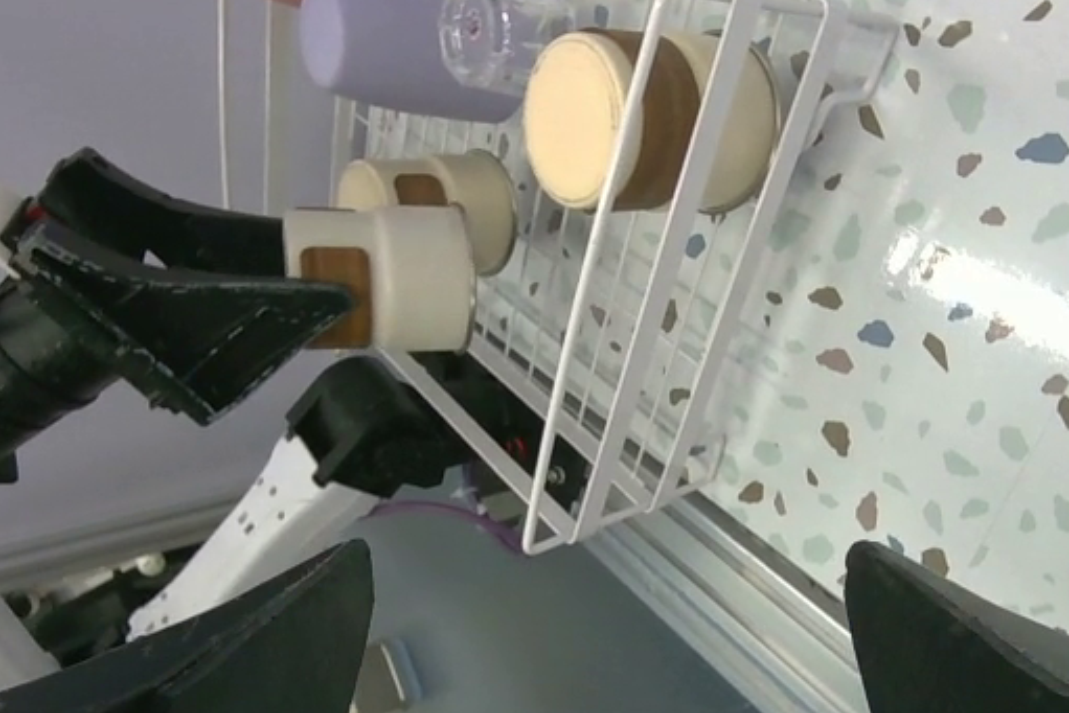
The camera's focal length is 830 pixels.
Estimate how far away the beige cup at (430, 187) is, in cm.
46.4
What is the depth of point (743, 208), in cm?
42.3
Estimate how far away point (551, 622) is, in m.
0.647
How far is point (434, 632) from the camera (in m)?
0.810
